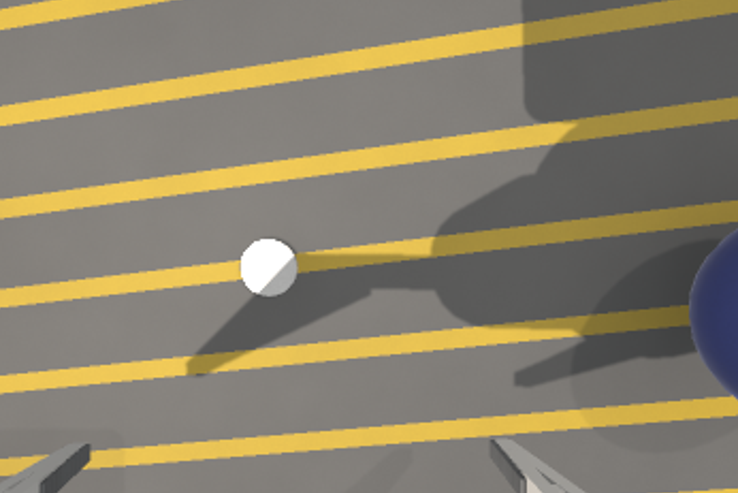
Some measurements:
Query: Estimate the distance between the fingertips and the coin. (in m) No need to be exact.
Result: ~0.06 m
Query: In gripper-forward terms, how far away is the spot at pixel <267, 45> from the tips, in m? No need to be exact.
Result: ~0.03 m
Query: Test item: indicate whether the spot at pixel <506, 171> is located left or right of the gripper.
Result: right
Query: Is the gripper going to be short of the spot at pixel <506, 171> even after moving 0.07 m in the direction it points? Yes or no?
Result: no
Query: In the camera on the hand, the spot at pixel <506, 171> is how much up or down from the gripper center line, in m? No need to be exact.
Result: 0.07 m up
